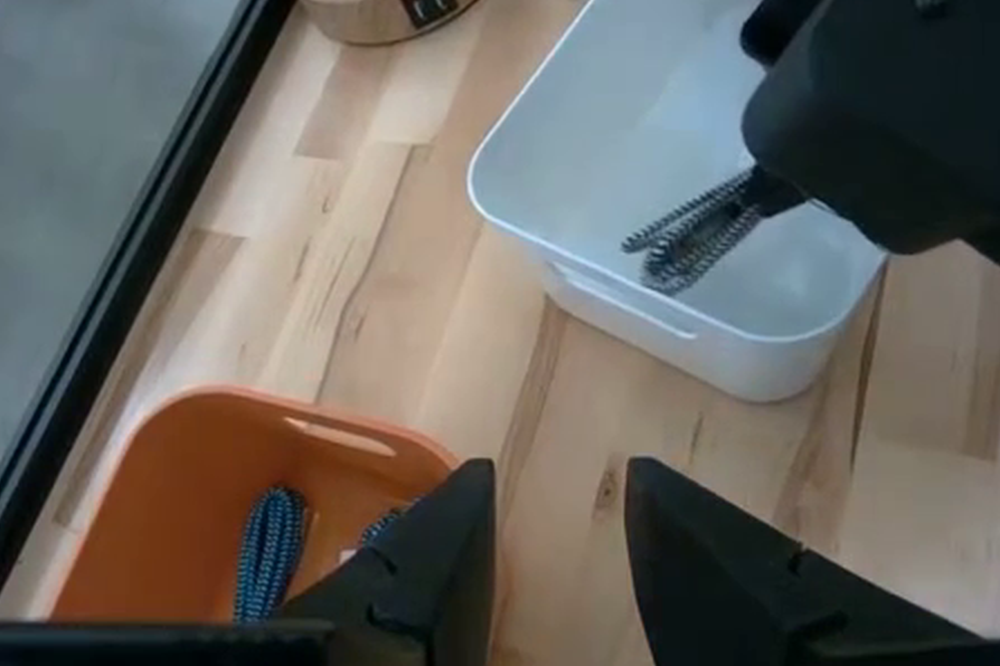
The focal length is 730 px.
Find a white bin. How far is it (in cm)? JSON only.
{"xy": [614, 139], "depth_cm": 32.4}
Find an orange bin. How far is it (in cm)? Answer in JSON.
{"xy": [231, 441], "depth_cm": 28.9}
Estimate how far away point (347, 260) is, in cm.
36.8
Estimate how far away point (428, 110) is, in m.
0.389
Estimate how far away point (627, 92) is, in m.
0.315
